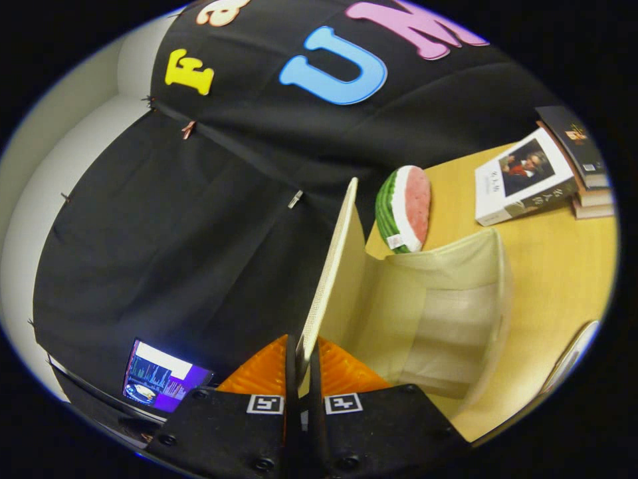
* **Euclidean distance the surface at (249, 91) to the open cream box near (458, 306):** 99.7 cm.
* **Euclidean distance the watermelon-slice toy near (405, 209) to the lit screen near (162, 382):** 105.1 cm.
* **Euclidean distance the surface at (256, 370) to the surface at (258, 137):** 100.0 cm.
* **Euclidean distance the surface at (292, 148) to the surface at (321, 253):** 58.4 cm.
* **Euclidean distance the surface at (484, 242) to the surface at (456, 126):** 53.1 cm.
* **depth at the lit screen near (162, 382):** 47.1 cm.
